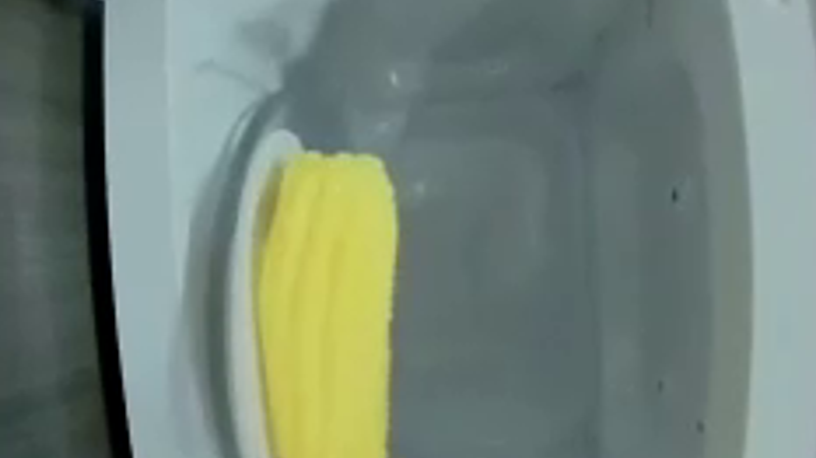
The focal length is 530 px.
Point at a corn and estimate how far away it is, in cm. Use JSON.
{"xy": [323, 340], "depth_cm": 18.4}
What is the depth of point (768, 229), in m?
0.13
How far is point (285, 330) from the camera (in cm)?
18.2
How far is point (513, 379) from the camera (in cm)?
40.3
